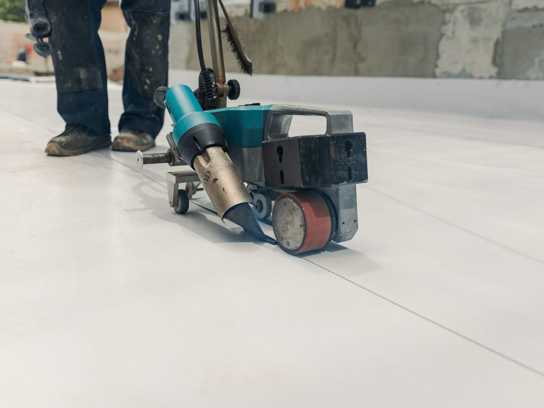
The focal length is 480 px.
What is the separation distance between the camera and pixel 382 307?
703mm

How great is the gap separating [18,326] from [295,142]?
49 centimetres

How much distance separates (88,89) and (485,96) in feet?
10.5

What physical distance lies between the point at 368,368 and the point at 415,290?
0.80 ft

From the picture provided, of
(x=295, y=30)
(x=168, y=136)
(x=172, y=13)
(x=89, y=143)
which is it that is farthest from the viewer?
(x=172, y=13)

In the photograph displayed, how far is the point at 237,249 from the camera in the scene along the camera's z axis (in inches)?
36.0

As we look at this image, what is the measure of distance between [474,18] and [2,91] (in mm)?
4828

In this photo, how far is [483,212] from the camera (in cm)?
123

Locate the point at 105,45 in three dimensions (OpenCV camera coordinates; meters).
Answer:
(-4.56, -4.34, 13.20)

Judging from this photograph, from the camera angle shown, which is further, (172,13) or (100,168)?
(172,13)

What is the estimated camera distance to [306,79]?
5.36 m

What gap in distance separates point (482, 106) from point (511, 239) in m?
3.21

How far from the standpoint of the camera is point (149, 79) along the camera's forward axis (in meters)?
1.85

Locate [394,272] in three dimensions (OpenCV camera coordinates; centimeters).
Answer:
(21, 12, 83)

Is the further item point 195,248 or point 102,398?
point 195,248

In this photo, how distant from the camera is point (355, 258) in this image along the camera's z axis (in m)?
0.89

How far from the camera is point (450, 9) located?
4.08m

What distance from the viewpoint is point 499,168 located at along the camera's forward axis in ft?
5.96

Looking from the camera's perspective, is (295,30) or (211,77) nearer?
(211,77)

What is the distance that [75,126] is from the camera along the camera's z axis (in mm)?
1831

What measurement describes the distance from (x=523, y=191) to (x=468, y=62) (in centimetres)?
290

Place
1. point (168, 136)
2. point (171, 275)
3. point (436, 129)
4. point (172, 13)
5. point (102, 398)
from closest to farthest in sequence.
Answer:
point (102, 398) → point (171, 275) → point (168, 136) → point (436, 129) → point (172, 13)

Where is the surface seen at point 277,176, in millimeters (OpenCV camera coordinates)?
(10, -50, 882)
